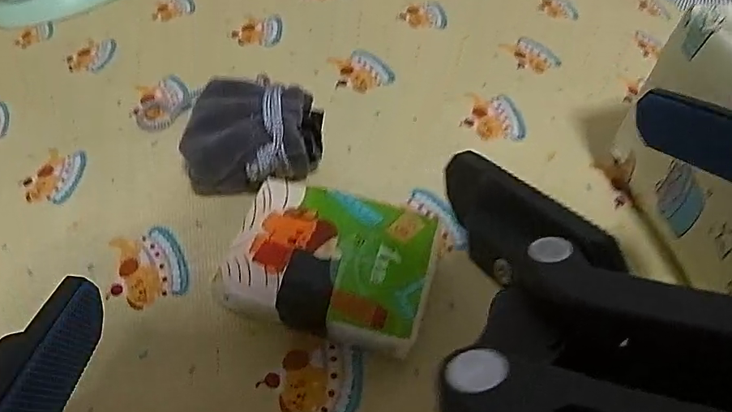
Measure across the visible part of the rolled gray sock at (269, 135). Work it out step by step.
Actual size ≈ 6.2 cm
Endpoints: (180, 137), (321, 134)
Size in pixels = √((321 − 180)² + (137 − 134)²) = 141 px
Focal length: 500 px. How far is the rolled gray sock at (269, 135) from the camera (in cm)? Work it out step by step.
Depth = focal length × actual size / size in pixels = 500 × 6.2 / 141 = 22.0 cm
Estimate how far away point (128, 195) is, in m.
0.23
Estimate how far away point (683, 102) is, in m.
0.11
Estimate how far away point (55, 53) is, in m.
0.33
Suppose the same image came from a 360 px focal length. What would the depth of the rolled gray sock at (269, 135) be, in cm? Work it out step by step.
Depth = focal length × actual size / size in pixels = 360 × 6.2 / 141 = 15.8 cm
